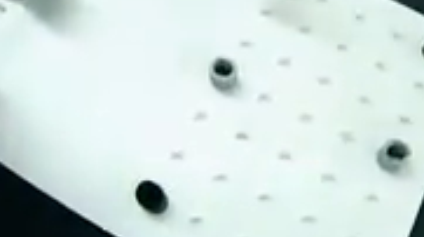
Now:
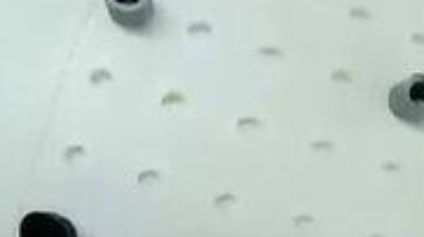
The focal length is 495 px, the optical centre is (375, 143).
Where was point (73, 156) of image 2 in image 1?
[175, 158]
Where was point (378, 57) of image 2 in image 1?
[374, 128]
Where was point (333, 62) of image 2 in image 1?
[344, 128]
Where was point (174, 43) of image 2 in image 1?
[247, 104]
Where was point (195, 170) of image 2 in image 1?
[248, 178]
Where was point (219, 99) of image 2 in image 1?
[269, 140]
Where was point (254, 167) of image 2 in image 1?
[284, 183]
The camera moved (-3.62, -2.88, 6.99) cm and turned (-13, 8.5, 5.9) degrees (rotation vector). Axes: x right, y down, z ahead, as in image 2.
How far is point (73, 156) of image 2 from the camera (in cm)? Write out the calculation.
Same point in image 1: (175, 158)
Lens distortion: too large to triangulate
Estimated depth ~ 10.4 cm
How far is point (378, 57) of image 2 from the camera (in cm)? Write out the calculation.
Same point in image 1: (374, 128)
Lens distortion: small
With the camera's turn undone = (374, 128) rotated by (13, -8.5, -5.9) degrees = (291, 16)
Parallax in x = 291 - 378 = -87 px
Pixels from centre = 291 - 375 = -84 px
Depth = (focal length * move right - pixels from centre * move ahead) / parallax = (495 * (-3.62) - (-84) * 6.99) / (-87) = (-1791.9 - (-587.16)) / (-87) = -1204.74 / (-87) = 13.8 cm
